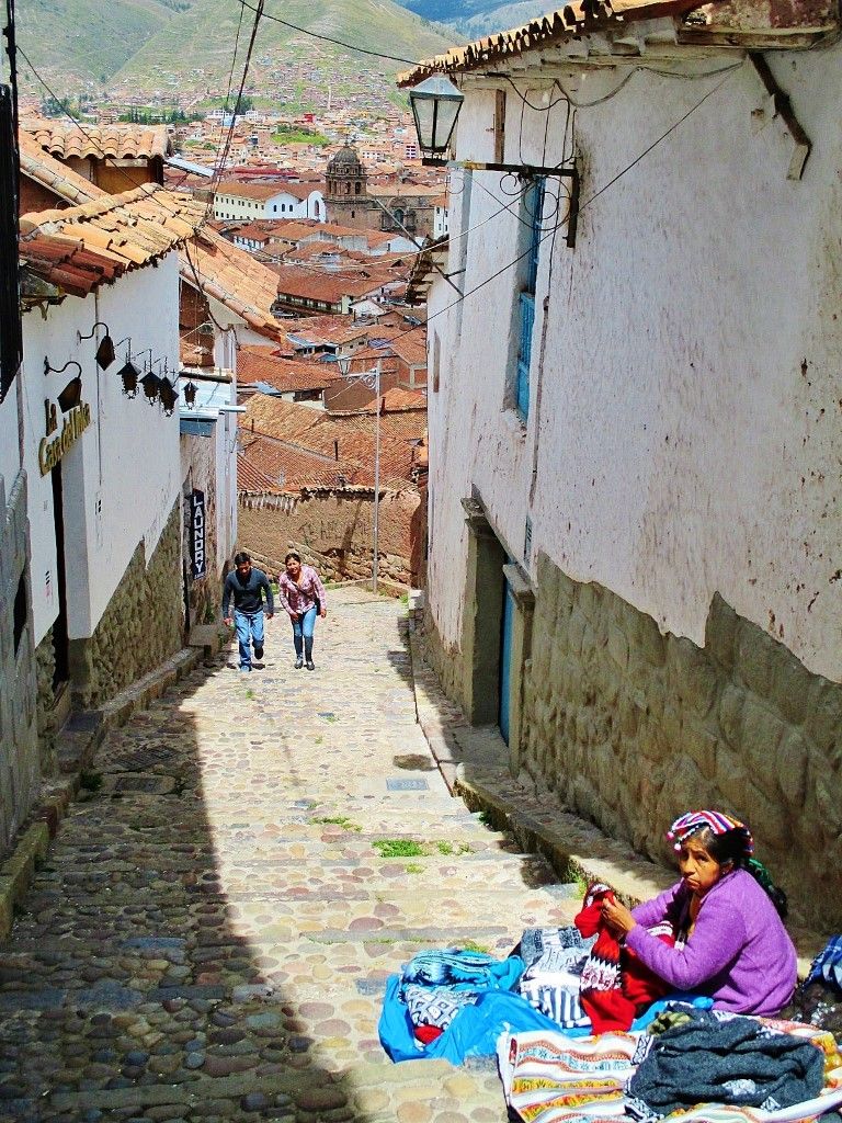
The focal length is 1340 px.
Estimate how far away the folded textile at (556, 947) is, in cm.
495.7
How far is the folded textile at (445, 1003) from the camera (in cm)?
464.1
